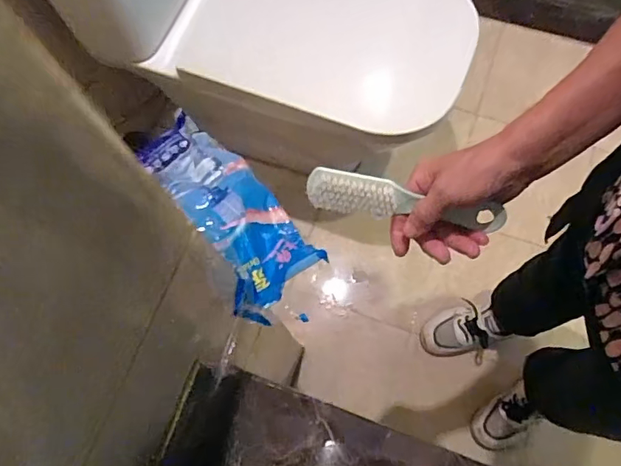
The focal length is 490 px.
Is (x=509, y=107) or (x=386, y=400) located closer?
(x=386, y=400)

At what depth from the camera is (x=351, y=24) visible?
1232 mm

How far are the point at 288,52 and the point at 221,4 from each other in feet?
0.815

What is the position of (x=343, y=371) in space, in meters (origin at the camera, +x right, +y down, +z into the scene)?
(0.078, 0.330, 1.153)

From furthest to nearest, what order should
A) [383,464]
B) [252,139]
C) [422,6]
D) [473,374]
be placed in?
[252,139] > [422,6] > [473,374] > [383,464]

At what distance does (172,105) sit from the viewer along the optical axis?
1192 millimetres

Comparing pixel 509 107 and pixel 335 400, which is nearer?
pixel 335 400

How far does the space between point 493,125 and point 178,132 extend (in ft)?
3.930

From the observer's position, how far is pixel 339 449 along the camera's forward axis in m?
0.434

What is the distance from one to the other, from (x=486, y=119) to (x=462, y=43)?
0.782 ft

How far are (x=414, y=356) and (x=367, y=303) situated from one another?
16.6cm

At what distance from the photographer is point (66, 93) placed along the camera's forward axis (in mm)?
1053

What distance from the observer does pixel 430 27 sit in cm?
129.8

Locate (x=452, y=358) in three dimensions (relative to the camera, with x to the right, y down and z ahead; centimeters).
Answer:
(33.3, 29.5, 113.6)

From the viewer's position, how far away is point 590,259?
1.445ft

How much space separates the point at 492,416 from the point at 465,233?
781mm

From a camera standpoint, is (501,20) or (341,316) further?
(501,20)

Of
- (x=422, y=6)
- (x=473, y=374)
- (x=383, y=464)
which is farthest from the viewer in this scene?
(x=422, y=6)

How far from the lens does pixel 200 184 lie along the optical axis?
0.512 m

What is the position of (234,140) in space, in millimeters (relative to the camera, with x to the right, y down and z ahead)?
(-215, -261, 1368)

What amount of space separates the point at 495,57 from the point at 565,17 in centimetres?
23.6

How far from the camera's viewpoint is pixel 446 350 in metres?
1.138

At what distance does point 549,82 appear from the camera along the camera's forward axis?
151.5cm
